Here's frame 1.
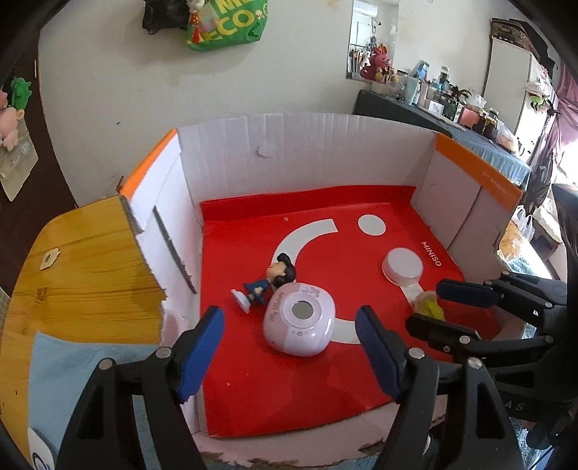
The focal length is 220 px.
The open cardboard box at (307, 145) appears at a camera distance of 0.192 m.
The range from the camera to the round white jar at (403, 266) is 0.181 m.
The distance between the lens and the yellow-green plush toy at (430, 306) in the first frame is 0.144 m.
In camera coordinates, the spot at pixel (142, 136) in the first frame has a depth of 0.858 m.
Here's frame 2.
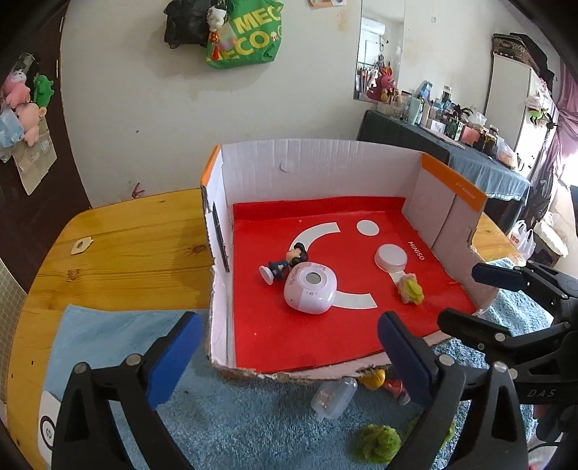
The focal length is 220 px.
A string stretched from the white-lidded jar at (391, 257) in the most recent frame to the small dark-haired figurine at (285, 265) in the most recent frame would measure 0.123 m.
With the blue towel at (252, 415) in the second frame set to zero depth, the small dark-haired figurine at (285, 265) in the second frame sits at 0.090 m.
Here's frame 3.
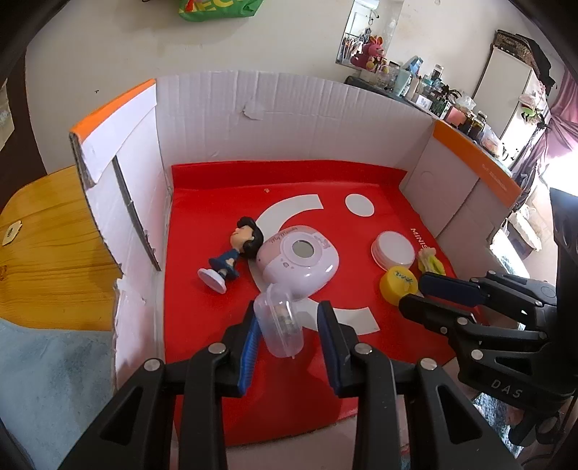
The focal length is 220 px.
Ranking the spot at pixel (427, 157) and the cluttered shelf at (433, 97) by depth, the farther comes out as the cluttered shelf at (433, 97).
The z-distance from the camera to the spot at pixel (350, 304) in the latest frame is 0.145 m.
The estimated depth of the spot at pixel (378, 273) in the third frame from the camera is 0.166 m.
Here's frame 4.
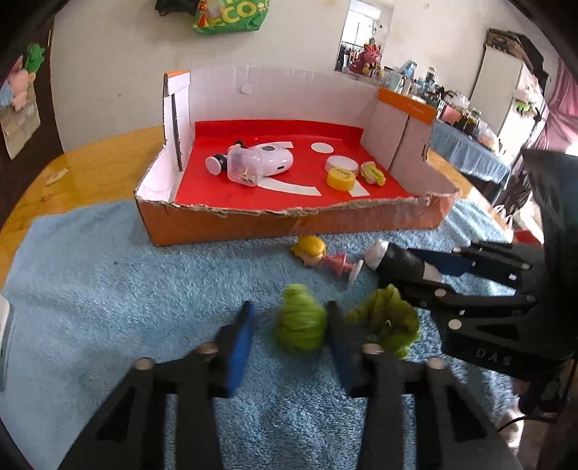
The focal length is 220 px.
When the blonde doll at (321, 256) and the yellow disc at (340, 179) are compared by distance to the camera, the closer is the blonde doll.
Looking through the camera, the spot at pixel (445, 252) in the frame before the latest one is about 0.201 m away.
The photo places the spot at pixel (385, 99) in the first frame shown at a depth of 0.796 m.
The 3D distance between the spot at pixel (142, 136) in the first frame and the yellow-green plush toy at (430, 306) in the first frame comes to 1.303 m.
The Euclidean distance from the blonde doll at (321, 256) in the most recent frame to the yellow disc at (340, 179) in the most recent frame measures 0.104 m.
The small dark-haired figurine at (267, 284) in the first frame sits 0.164 m from the camera.
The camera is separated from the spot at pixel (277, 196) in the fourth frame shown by 0.196 m.
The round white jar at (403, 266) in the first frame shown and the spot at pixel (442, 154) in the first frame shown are 0.144 m apart.
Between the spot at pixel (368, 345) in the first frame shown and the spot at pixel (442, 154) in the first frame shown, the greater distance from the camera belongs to the spot at pixel (442, 154) in the first frame shown.
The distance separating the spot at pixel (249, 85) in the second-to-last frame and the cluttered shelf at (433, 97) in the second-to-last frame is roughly 1.320 m.
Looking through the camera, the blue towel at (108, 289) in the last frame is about 0.116 m away.
